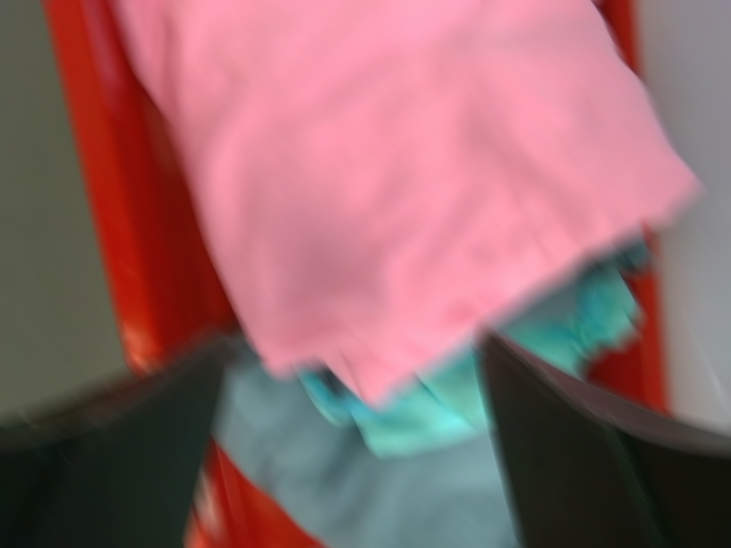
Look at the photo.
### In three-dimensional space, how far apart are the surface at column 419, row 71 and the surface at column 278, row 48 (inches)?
2.6

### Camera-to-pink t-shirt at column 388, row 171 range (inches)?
8.0

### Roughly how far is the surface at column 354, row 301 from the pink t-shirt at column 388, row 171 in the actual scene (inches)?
2.4

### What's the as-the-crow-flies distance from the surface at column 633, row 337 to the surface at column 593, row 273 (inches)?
2.7

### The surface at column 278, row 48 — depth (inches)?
8.0

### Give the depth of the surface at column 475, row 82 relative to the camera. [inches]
7.8

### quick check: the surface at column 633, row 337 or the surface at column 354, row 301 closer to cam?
surface at column 354, row 301

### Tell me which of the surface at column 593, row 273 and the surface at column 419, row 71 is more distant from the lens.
surface at column 593, row 273

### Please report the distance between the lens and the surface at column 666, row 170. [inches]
7.4

